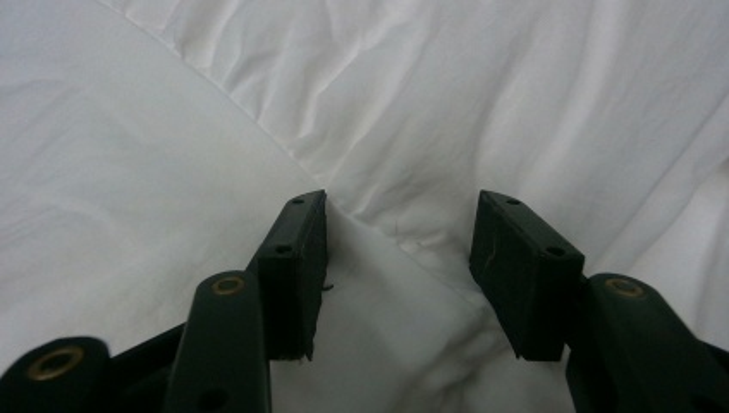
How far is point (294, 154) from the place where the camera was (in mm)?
137

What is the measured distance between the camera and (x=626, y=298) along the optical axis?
6.4 centimetres

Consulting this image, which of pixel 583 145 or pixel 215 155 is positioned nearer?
pixel 583 145

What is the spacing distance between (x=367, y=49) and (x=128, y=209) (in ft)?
0.362

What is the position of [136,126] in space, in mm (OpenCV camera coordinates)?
(-97, -34, 159)

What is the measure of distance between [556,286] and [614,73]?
88 millimetres

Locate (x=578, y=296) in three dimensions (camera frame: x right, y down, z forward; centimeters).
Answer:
(4.1, 1.7, 7.1)

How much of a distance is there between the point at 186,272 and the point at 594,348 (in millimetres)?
118

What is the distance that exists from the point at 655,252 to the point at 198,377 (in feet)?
0.373

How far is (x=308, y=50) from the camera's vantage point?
150 mm

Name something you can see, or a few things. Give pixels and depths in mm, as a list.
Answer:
- cloth (387,231): 118 mm

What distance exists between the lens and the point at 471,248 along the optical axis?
110 millimetres

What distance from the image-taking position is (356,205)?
0.121 meters

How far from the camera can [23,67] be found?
0.174 meters

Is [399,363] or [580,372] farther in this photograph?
[399,363]

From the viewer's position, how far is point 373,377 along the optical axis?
0.319 ft

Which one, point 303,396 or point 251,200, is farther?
point 251,200

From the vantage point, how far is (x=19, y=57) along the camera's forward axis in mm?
176
